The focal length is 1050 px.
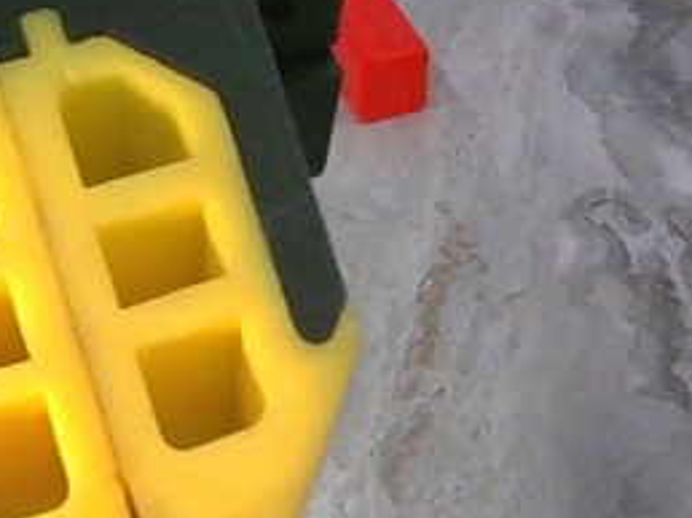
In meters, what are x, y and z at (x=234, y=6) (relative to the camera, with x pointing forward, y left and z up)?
(0.103, 0.011, 0.024)

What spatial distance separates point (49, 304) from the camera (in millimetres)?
90

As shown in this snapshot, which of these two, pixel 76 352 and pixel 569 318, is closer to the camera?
pixel 76 352

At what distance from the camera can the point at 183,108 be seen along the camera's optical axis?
0.324 ft

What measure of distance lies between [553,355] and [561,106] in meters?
0.139

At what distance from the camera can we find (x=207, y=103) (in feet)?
0.327

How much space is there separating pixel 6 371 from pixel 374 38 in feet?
1.201

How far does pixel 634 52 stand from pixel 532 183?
0.339ft

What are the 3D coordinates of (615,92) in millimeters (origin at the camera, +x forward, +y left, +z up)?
(458, -111, 68)

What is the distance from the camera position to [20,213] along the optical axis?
0.092 meters

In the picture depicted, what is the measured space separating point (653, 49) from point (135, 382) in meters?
0.430

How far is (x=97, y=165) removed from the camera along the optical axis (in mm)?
101

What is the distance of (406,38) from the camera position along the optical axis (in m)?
0.438

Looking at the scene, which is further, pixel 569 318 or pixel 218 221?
pixel 569 318

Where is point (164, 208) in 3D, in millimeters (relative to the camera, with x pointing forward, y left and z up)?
(95, 17, 5)

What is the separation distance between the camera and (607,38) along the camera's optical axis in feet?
1.599

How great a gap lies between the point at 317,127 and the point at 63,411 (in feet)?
0.276

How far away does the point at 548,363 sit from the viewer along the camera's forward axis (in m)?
0.348

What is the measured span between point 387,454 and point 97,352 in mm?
240

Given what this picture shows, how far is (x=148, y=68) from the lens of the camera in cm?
9.8

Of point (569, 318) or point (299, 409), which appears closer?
point (299, 409)
